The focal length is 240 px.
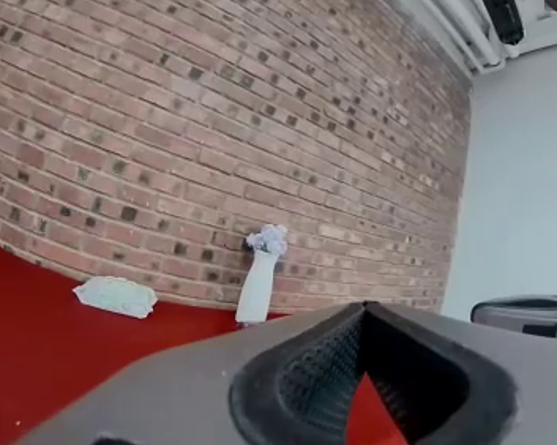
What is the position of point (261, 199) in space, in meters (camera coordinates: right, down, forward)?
(-0.061, -0.077, 0.838)

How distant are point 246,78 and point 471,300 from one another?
1.689 meters

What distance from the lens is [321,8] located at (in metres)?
0.797

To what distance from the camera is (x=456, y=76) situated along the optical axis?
1.172 metres

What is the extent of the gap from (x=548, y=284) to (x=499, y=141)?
0.990 metres

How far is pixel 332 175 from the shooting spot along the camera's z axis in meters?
0.921

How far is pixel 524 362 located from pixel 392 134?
3.859 feet

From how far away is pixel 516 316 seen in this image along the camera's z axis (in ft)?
0.426

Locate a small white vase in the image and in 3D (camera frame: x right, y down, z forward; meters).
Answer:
[259,276], at (-0.061, 0.166, 0.756)

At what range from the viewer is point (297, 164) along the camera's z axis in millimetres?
867

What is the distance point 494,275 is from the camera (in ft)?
3.384

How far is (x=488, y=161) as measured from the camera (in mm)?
1132

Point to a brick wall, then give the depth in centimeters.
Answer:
[166, 106], 69.8 centimeters

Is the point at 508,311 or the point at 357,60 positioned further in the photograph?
the point at 357,60

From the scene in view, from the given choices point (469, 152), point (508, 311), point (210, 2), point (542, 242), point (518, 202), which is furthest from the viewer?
point (469, 152)

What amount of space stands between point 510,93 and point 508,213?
0.906 meters

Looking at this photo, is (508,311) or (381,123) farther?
(381,123)

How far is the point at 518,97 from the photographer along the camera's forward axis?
0.920 meters

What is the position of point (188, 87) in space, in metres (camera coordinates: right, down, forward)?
(-0.308, -0.410, 0.707)
